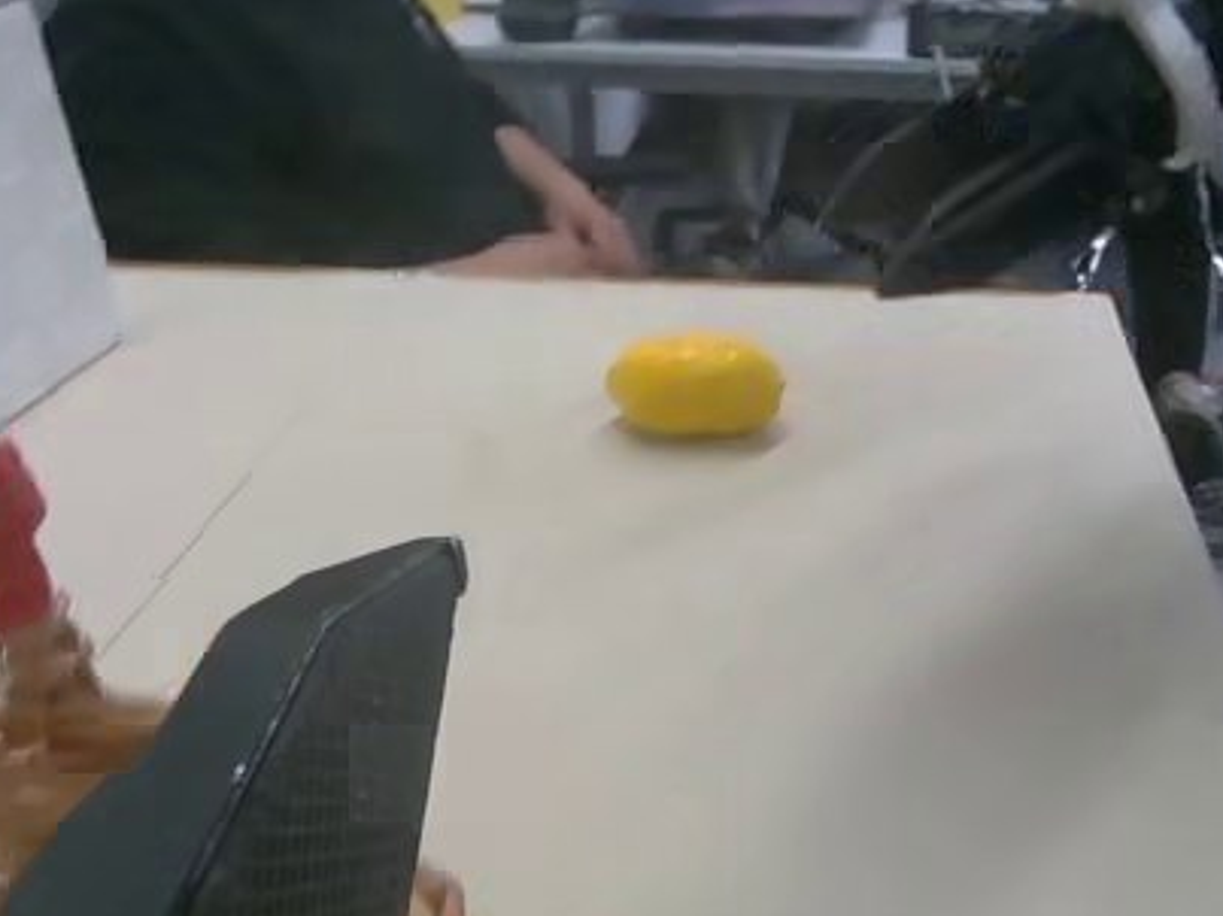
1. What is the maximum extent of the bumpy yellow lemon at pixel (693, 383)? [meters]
0.080m
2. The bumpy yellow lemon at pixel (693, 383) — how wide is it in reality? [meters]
0.047m
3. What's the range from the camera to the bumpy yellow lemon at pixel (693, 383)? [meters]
0.531m
